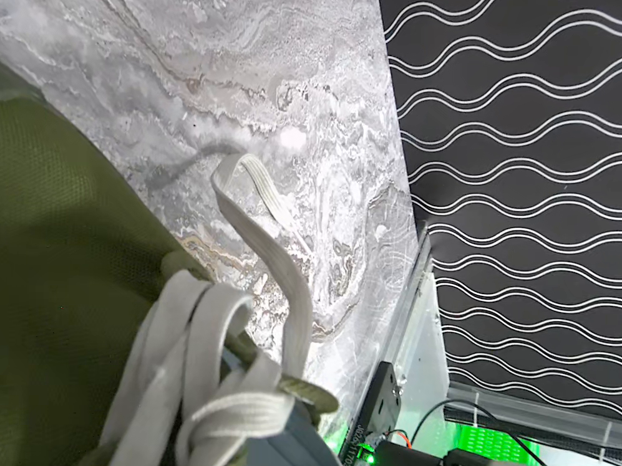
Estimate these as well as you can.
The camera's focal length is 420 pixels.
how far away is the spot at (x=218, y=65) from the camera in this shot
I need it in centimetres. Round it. 21 centimetres from the camera.
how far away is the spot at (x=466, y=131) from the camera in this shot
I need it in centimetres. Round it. 51 centimetres from the camera.
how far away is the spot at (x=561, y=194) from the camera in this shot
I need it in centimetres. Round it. 51 centimetres from the camera.
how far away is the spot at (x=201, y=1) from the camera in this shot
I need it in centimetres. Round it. 20 centimetres from the camera.
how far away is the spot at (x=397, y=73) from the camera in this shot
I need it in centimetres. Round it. 51 centimetres from the camera.
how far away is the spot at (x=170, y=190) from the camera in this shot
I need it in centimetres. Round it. 18 centimetres from the camera.
